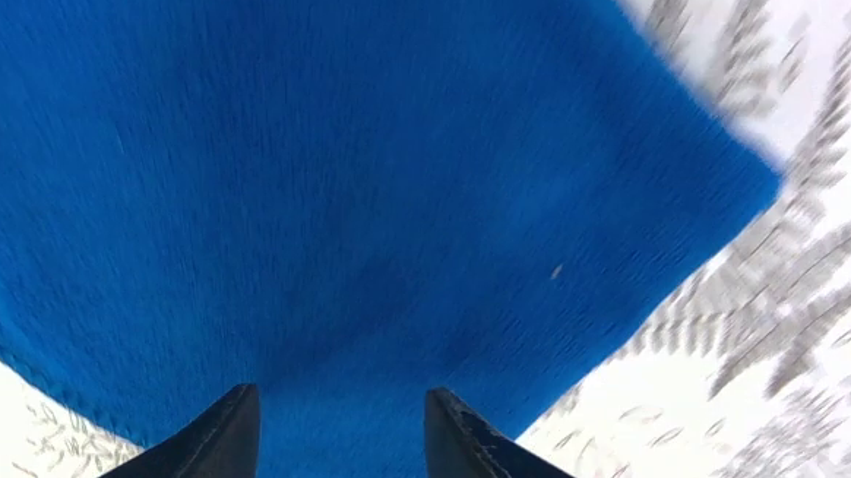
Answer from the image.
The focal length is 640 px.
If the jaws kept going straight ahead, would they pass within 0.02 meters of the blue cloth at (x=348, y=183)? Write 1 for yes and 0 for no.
0
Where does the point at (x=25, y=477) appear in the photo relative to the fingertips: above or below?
In the photo, the point at (x=25, y=477) is below the fingertips.
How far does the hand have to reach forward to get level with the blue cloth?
The blue cloth: 0.037 meters.
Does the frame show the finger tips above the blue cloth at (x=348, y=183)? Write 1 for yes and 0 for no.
0.
